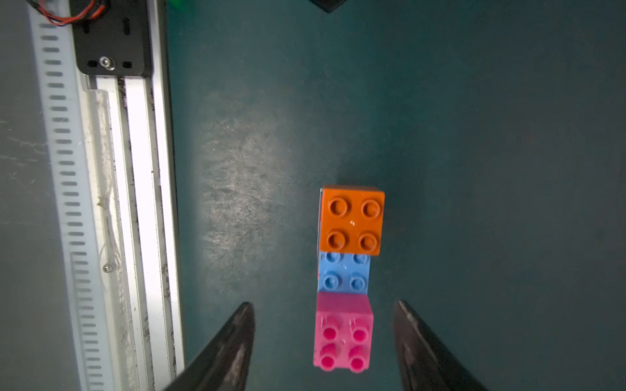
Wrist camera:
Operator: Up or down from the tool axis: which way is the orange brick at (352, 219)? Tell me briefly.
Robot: Shift up.
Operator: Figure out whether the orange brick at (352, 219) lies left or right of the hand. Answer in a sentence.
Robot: In this image, the orange brick at (352, 219) sits on the gripper's right.
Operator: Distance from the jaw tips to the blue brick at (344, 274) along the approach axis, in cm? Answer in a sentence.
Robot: The along-axis distance from the fingertips to the blue brick at (344, 274) works out to 3.7 cm.
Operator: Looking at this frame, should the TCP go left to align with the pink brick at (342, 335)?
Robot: no
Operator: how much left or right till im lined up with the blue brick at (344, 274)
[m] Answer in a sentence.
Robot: Taken left-right from the claw, the blue brick at (344, 274) is located 0.017 m right.
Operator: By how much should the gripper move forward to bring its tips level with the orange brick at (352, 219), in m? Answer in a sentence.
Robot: The forward distance from the fingertips along the approach axis to the orange brick at (352, 219) is 0.033 m.
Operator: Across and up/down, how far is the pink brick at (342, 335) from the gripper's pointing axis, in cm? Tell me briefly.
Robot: You'd move 1.4 cm right and 3.3 cm down.
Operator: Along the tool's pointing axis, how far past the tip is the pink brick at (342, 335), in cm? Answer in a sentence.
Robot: To be level with the pink brick at (342, 335), the gripper must still advance 1.4 cm.
